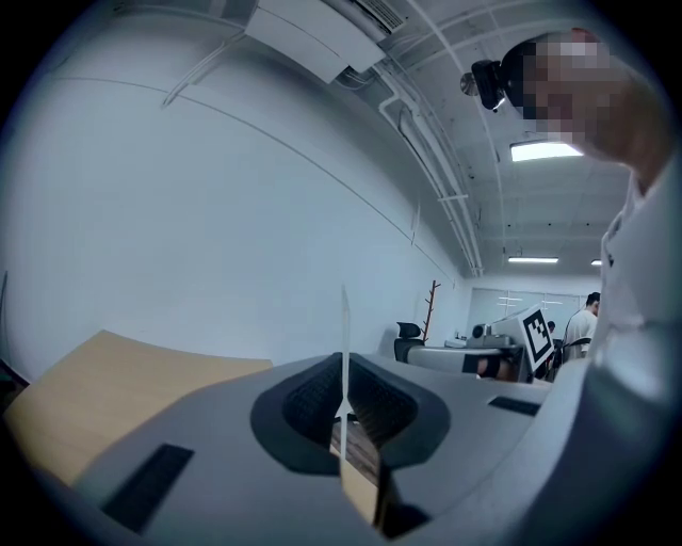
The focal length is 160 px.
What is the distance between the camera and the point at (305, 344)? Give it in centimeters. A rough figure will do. That's 103 cm.
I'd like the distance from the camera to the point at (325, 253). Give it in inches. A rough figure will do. Somewhere near 44 in.
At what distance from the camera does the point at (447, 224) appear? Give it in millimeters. Maybe 2830 mm.
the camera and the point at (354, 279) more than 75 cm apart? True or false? True
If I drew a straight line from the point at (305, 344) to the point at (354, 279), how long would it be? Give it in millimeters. It comes to 619 mm.
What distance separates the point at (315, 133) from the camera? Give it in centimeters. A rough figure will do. It's roughly 98 cm from the lens.
